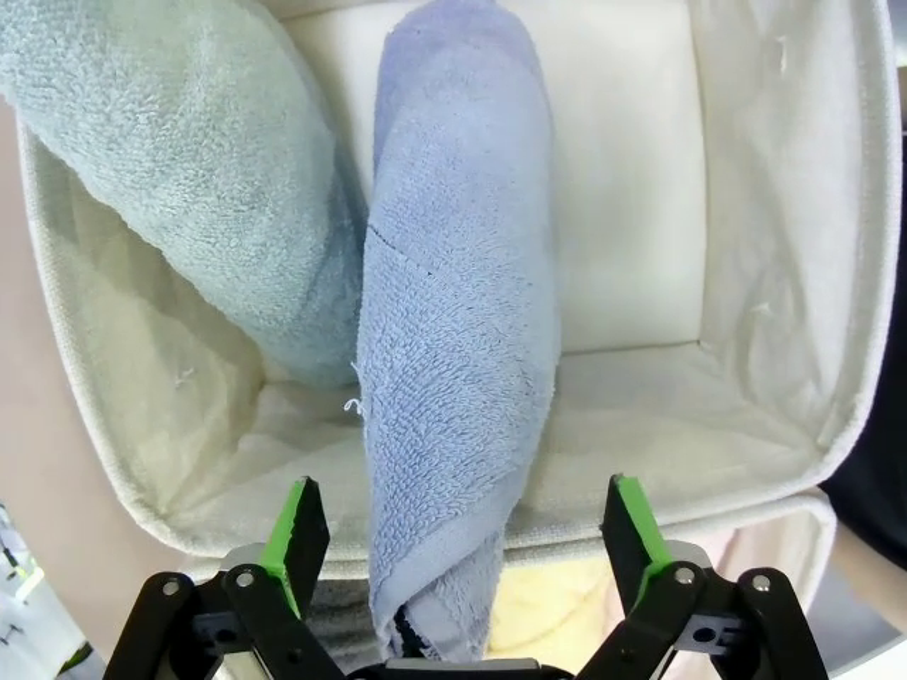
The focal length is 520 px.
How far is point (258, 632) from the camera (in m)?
0.08
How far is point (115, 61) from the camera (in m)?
0.08
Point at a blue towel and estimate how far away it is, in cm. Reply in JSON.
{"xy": [458, 329], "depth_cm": 13.4}
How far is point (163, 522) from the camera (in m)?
0.17
